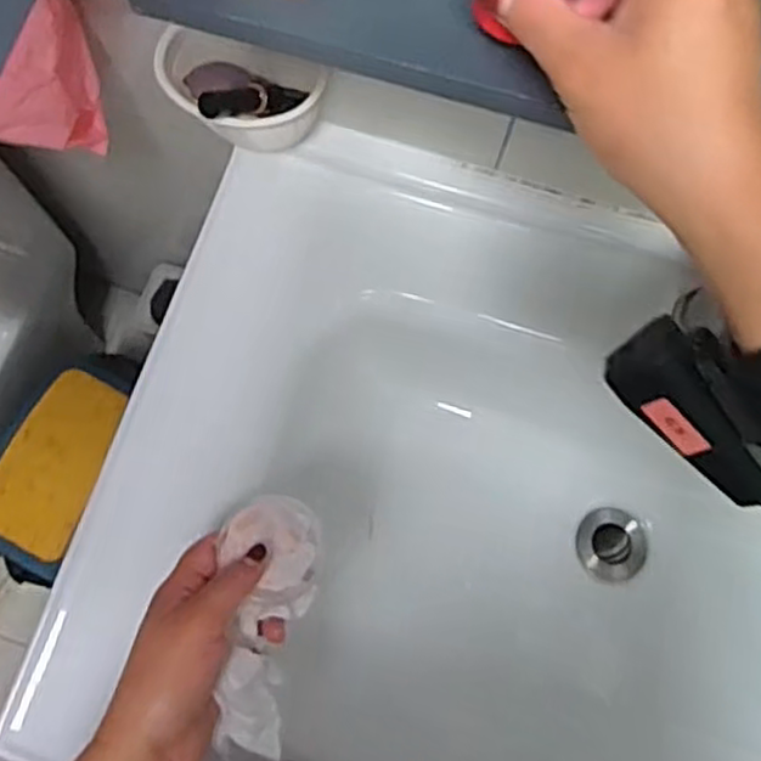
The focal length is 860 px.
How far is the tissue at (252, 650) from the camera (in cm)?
50.5
